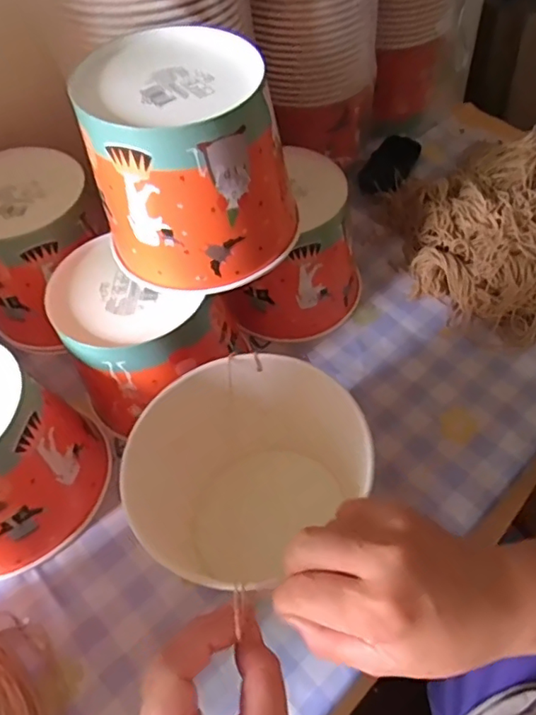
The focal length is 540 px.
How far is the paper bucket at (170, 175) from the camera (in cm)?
42.6
